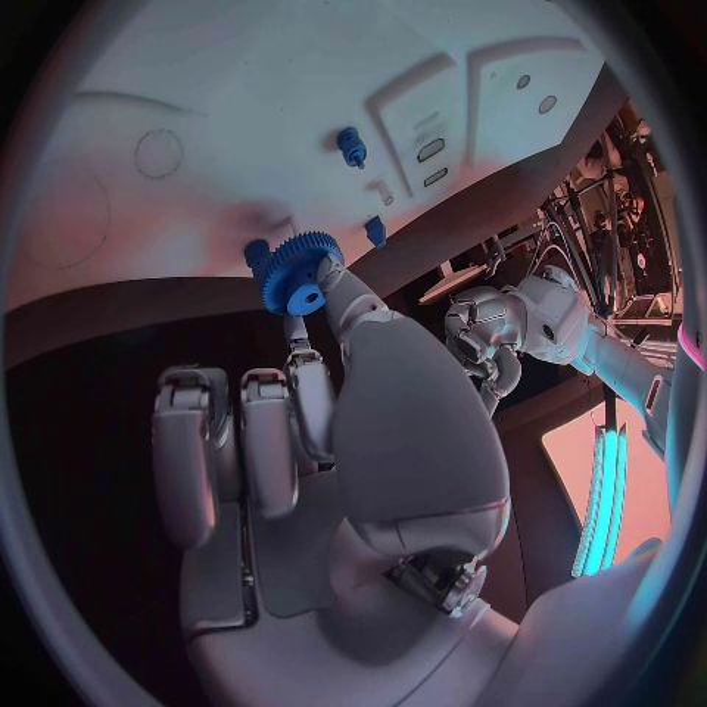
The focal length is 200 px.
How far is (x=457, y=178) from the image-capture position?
156 mm

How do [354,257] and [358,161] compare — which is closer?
[358,161]

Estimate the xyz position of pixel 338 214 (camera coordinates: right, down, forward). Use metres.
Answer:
(-0.009, -0.101, 0.163)

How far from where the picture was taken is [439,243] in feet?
1.21

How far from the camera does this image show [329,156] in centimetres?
10.2

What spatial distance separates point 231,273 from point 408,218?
20.9 centimetres

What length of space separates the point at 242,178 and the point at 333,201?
7.8cm

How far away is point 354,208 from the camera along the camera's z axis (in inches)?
6.46

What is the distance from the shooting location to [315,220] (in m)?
0.16

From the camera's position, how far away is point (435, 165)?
0.421 feet

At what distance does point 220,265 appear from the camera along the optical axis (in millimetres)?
142

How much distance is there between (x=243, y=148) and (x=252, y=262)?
3.18 inches

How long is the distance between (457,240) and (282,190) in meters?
0.42

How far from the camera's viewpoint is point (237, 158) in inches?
2.93

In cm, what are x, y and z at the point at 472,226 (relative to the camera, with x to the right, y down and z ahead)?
(25.3, -20.8, 32.7)

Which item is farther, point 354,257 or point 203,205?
point 354,257

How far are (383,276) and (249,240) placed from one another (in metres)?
0.34

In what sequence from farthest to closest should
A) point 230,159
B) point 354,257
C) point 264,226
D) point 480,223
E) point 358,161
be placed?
1. point 480,223
2. point 354,257
3. point 264,226
4. point 358,161
5. point 230,159

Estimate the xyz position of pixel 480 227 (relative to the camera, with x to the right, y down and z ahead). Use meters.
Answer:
(0.299, -0.227, 0.354)

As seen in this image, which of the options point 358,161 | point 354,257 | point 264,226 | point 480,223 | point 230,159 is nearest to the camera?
point 230,159

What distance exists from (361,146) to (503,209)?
1.286 ft

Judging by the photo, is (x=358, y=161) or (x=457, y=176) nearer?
(x=358, y=161)

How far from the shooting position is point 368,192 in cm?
15.0
